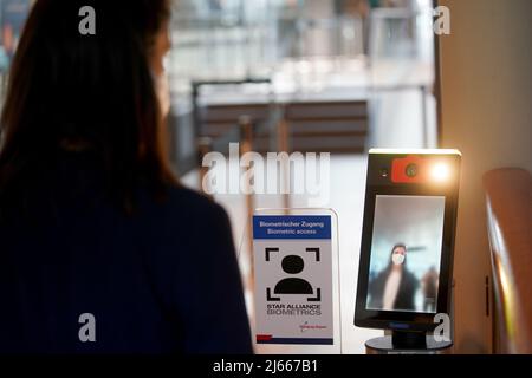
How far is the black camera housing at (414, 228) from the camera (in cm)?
217.0
